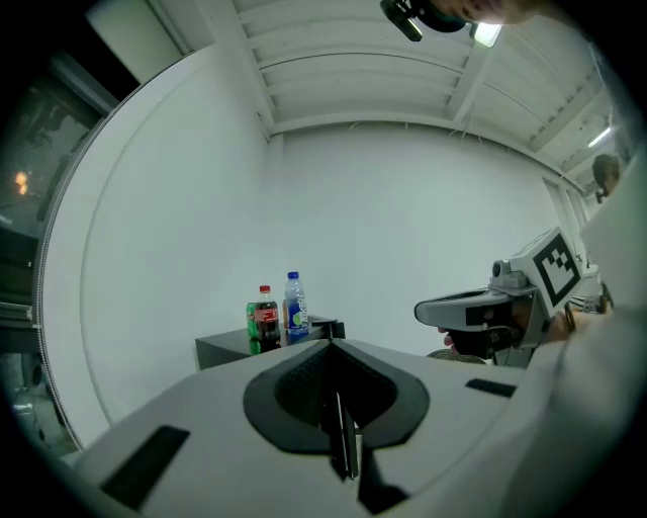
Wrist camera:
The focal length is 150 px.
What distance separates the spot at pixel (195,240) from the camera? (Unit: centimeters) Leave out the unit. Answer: 48.5
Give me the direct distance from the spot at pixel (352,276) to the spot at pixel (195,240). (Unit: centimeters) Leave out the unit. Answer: 87.9
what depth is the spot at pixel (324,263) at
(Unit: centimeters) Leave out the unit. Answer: 102.9
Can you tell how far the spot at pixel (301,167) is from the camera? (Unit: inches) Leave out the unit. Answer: 46.7
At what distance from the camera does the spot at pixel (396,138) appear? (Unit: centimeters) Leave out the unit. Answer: 118.8
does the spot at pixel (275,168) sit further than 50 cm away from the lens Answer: Yes
